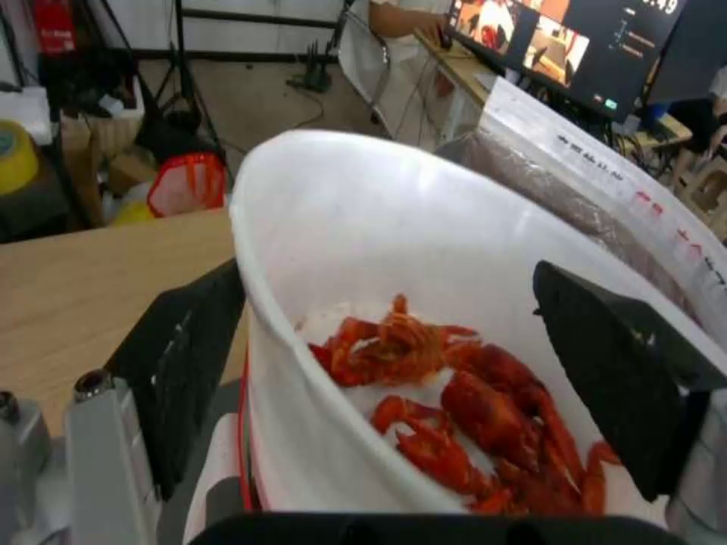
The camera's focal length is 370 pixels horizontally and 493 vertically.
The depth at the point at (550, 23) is 1.1 m.
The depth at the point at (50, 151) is 0.9 m.
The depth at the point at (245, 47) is 2.7 m.
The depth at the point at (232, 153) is 2.1 m.
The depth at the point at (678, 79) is 1.5 m.
